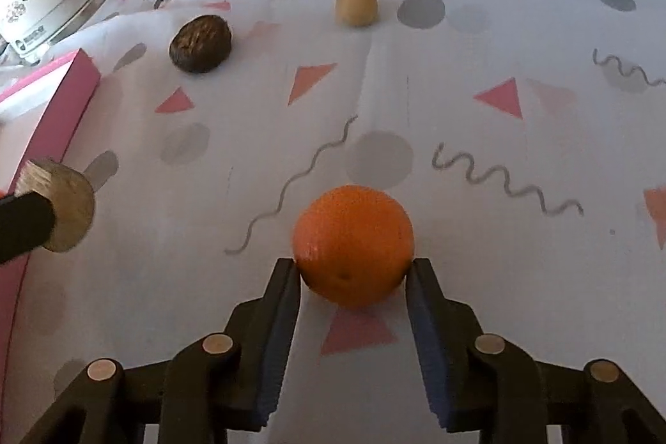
Taking max over x of the image's centre point and the dark round fruit near (202,42), which would be picked, the centre or the object?
The centre
Would the dark round fruit near (202,42) have to move leftward in the image to sit directly above or below the orange near (355,236)?
No
Relative to the dark round fruit near (202,42), does the orange near (355,236) belong to the background or the foreground of the shot?
The foreground
Suppose a laser rangefinder on the camera measures both. Which reflection returns later, the orange near (355,236) or the dark round fruit near (202,42)?
The dark round fruit
